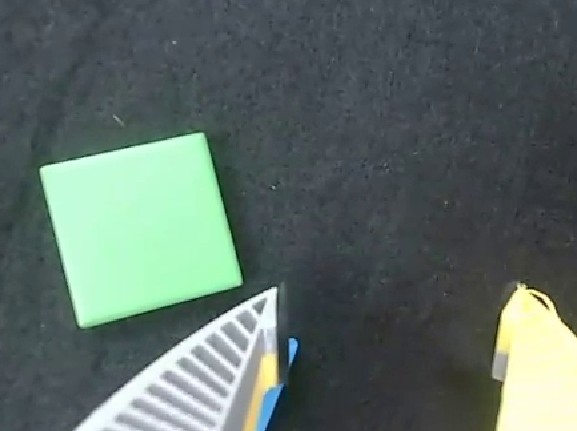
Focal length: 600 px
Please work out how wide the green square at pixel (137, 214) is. 3.4 cm.
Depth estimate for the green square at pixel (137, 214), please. 12.6 cm.
